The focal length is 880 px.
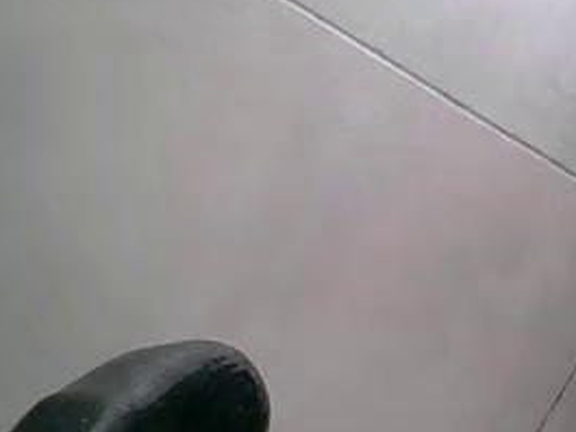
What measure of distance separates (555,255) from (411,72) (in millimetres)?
175

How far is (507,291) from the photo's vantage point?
64.3 centimetres

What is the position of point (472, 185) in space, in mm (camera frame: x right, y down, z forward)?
(138, -23, 655)

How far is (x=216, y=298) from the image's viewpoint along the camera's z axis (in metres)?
0.672

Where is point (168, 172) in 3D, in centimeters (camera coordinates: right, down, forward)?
(-8.7, -3.1, 68.9)

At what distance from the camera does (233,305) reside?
669 mm

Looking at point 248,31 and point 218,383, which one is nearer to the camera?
point 218,383

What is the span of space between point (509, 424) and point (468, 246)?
137 mm

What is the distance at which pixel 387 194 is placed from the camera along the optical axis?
26.10 inches

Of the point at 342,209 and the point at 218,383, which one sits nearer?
the point at 218,383

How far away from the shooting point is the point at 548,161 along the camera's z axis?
0.648 meters

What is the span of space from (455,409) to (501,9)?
0.303 metres

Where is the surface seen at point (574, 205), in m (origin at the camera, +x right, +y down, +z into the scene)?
(0.215, -0.009, 0.643)

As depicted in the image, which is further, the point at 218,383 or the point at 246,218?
the point at 246,218

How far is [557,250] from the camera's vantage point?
2.103ft

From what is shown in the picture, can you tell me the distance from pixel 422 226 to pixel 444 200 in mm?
26

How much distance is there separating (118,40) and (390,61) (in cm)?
20.5

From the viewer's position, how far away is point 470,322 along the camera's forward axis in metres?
0.644

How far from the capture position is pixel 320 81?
679 mm

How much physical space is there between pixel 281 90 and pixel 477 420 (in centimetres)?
28.8

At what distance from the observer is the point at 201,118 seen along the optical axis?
0.690 metres
